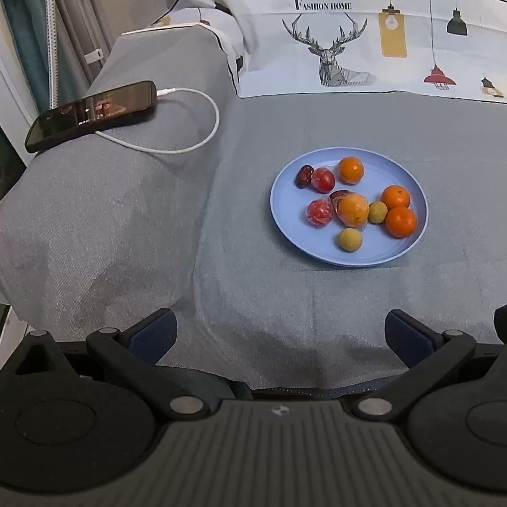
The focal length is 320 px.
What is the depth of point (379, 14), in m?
0.579
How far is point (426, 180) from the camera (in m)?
0.438
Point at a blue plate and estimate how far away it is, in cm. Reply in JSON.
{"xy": [288, 200], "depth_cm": 41.5}
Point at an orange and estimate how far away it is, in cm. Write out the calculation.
Pixel: (401, 221)
Endpoints: (396, 207), (406, 236)
Size in the image = sqrt((406 - 396)^2 + (236 - 207)^2) = 31 px
Real size ≈ 3.7 cm
Depth = focal length * real size / size in the image = 320 * 3.7 / 31 = 38.2 cm
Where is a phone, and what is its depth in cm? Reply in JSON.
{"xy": [125, 104], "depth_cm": 30.2}
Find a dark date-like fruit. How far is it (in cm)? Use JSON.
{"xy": [303, 179], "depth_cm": 42.2}
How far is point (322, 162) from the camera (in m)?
0.452
